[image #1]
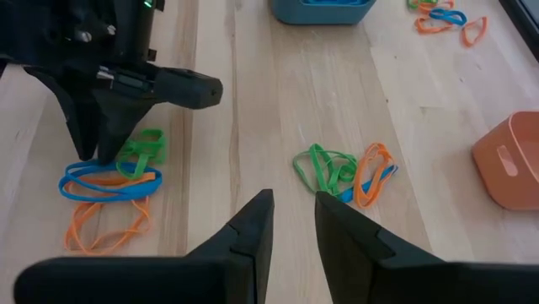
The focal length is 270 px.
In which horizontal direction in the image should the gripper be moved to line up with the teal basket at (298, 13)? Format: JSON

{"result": "right"}

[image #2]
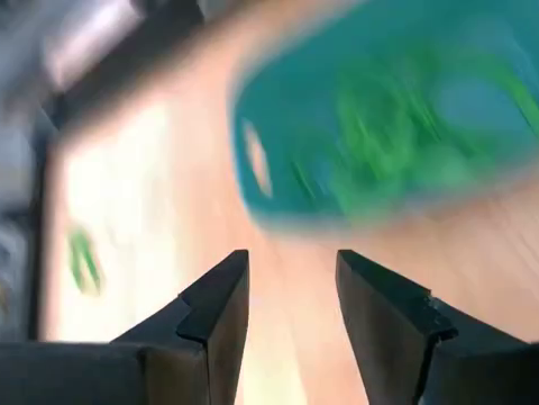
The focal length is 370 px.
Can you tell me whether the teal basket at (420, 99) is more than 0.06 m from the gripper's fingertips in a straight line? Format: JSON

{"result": true}

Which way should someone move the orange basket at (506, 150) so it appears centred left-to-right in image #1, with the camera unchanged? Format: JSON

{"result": "left"}

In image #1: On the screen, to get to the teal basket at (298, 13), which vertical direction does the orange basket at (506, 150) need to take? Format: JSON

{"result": "up"}

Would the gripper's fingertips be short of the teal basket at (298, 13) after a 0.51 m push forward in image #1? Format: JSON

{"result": false}

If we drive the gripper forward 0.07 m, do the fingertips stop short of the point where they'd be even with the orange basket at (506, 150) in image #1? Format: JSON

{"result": true}

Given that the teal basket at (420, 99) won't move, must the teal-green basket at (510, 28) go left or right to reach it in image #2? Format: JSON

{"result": "left"}

